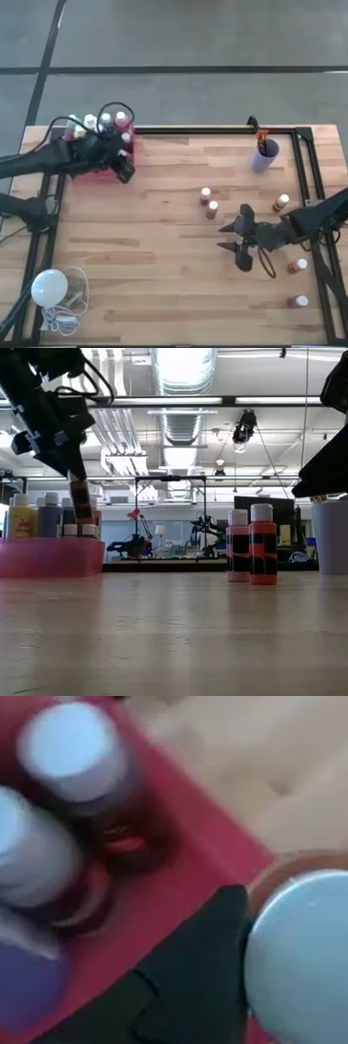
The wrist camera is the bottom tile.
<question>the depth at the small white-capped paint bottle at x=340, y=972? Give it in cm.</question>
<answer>8.9 centimetres</answer>
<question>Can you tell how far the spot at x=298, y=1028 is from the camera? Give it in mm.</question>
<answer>90 millimetres</answer>
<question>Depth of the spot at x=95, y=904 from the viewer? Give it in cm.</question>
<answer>26.8 centimetres</answer>
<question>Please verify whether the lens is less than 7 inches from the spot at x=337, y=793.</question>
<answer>no</answer>
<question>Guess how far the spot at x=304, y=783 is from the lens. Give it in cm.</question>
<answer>29.7 centimetres</answer>
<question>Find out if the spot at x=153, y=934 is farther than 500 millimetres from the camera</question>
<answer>no</answer>
